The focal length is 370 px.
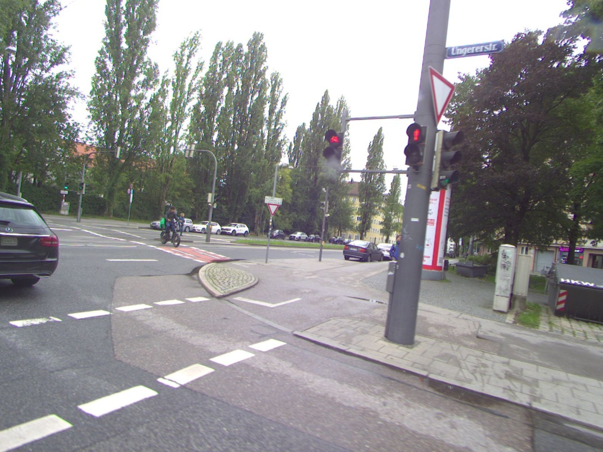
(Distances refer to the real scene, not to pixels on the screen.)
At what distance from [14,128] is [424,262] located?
38.9 meters

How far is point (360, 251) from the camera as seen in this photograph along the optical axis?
23.8 m

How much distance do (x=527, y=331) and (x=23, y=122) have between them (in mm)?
39644

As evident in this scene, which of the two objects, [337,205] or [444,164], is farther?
[337,205]

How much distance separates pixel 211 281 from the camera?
8.90m

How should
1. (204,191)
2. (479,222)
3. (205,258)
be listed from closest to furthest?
1. (205,258)
2. (479,222)
3. (204,191)

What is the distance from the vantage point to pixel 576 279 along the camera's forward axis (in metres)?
9.06

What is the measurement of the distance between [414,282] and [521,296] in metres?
5.78

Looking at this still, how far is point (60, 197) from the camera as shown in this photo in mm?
38506

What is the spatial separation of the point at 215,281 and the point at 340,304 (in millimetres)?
3046

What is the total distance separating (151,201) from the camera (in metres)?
48.4

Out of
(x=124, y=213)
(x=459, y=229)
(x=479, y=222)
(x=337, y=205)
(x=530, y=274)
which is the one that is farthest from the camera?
(x=337, y=205)

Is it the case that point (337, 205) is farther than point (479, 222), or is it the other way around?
point (337, 205)

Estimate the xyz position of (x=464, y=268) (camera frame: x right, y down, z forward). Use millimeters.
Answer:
(8559, 2146, 19227)

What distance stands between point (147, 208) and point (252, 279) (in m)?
41.7

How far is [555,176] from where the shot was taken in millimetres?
15174

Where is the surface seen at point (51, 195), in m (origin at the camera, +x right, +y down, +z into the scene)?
(-24.80, -2.92, 37.61)

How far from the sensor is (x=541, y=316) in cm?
903

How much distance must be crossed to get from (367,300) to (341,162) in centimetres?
386

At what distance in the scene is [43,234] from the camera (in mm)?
5464

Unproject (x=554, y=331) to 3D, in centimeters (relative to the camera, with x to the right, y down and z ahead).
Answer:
(540, 217, 774)

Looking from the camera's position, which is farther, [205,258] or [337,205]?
[337,205]

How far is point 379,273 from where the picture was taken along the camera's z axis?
52.6 feet
